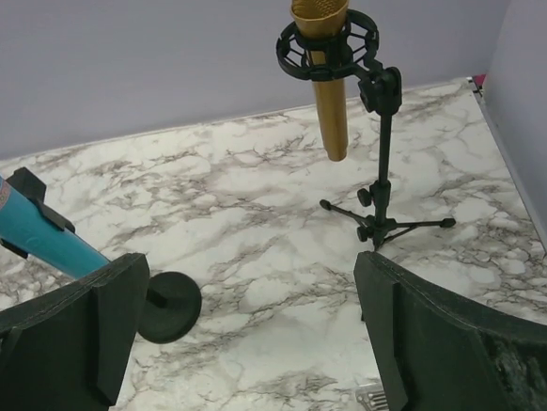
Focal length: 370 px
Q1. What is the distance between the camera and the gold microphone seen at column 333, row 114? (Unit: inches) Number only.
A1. 16.0

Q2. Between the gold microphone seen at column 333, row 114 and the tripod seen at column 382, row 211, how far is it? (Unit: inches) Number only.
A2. 5.2

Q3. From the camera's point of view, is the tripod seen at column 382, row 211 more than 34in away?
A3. nope

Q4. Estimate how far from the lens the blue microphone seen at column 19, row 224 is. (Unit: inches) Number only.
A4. 10.4

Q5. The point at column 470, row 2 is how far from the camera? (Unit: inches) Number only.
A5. 23.2

